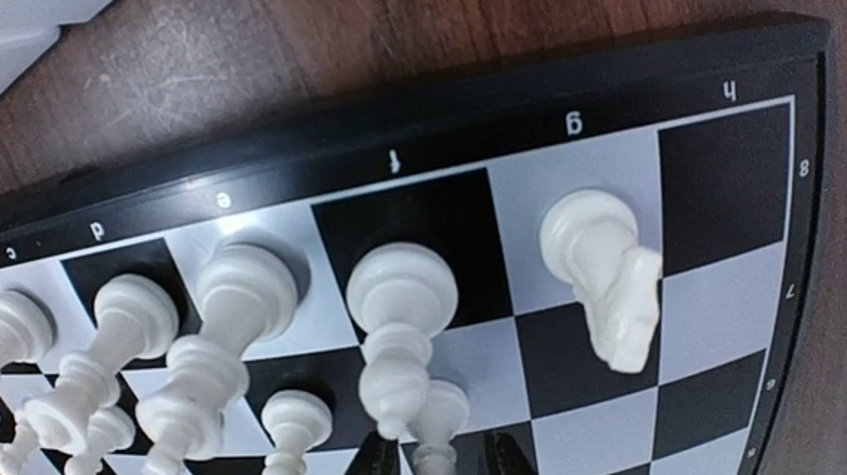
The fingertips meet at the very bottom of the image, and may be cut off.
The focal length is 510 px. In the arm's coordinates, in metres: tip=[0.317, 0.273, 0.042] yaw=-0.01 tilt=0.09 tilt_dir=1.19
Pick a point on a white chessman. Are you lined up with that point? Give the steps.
White chessman: pixel (593, 251)
Going straight down, the gripper lands at: (439, 457)
Error right in the image ≈ 0.026 m
Error up in the image ≈ 0.046 m
Image right, in the arm's axes = (cos(yaw), sin(yaw)) = (cos(-0.01), sin(-0.01)) = (1.000, -0.010)
Image up, in the arm's axes = (-sin(yaw), cos(yaw)) = (0.010, 1.000)
Move = error right × image right + error up × image up = 0.026 × (1.000, -0.010) + 0.046 × (0.010, 1.000) = (0.026, 0.046) m
Target = tip + move = (0.317, 0.273) + (0.026, 0.046) = (0.343, 0.319) m
Length of the move = √(0.026² + 0.046²) = 0.053 m
Lined up (within 0.02 m)? 0.053 ≥ 0.02, so no
